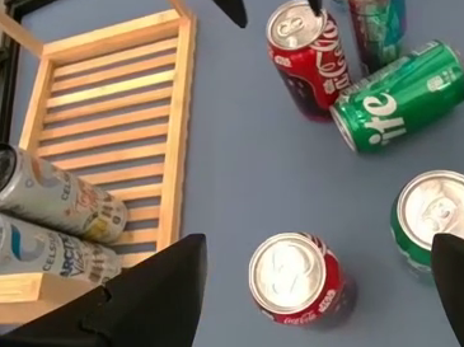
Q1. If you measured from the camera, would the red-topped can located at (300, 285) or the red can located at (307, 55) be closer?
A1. The red-topped can

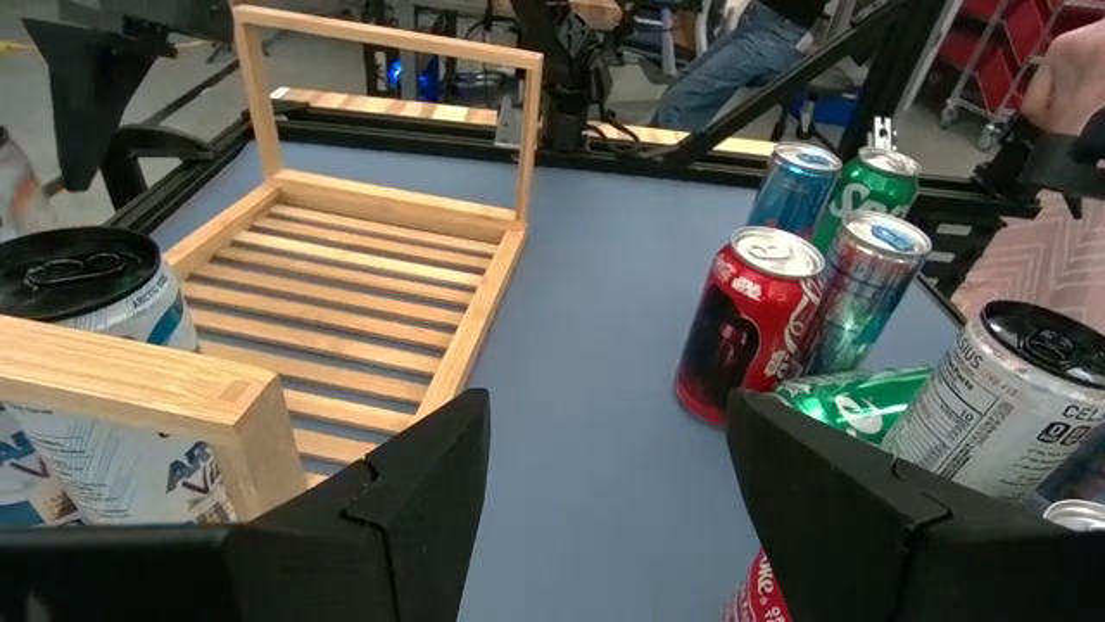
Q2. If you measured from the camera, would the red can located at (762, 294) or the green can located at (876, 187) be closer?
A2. The red can

